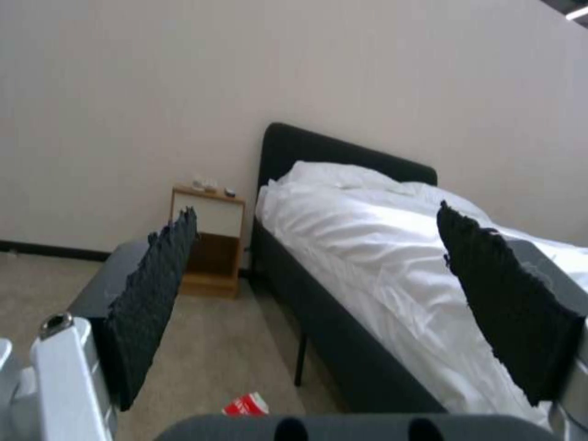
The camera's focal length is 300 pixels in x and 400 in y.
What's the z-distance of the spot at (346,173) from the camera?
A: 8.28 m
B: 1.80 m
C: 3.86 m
B: 1.80 m
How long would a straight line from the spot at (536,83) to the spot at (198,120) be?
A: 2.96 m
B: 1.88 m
A: 2.96 m
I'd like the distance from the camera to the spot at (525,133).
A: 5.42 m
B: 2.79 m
B: 2.79 m
